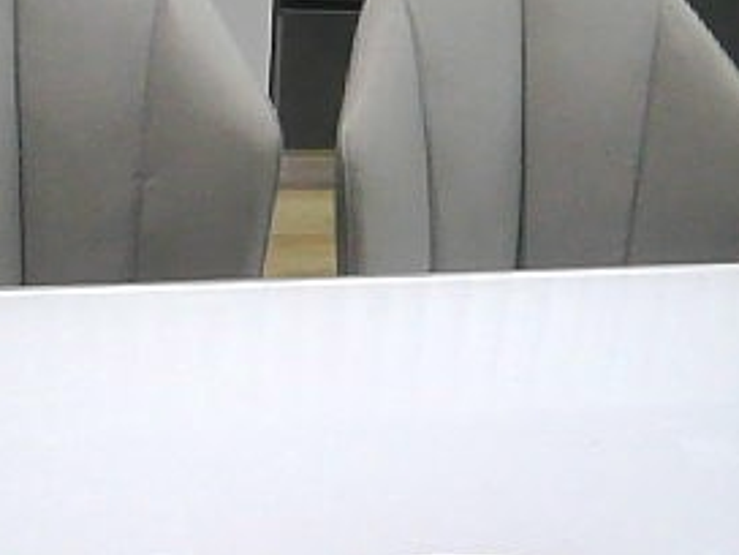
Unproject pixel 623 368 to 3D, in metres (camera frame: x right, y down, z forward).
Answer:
(0.164, 0.059, 0.863)

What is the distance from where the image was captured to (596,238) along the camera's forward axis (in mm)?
1468

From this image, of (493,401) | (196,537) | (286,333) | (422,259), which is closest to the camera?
(196,537)

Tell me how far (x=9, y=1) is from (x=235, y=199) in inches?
11.84

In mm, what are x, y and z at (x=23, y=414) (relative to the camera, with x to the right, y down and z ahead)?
(-196, 77, 744)

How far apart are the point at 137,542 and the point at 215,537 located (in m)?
0.038

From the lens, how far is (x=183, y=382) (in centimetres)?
79.5

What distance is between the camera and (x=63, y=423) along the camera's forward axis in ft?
2.421

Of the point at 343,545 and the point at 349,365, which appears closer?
the point at 343,545

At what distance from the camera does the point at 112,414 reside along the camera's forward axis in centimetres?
75.2

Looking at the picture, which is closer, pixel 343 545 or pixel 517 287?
pixel 343 545

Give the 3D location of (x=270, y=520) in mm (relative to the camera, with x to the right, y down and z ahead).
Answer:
(-50, 122, 661)

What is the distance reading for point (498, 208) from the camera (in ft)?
4.786

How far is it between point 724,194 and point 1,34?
2.480 ft

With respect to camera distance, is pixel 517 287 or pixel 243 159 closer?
pixel 517 287

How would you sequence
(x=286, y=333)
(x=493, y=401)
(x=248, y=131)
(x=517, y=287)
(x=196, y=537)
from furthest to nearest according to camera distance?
1. (x=248, y=131)
2. (x=517, y=287)
3. (x=286, y=333)
4. (x=493, y=401)
5. (x=196, y=537)

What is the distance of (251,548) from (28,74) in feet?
2.726

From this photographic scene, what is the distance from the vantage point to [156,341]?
84.8 centimetres

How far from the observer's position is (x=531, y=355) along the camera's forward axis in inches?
34.23

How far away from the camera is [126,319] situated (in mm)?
876

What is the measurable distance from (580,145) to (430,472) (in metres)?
0.800

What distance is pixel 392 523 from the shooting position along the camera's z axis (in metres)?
0.667

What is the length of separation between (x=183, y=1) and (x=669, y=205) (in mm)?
552
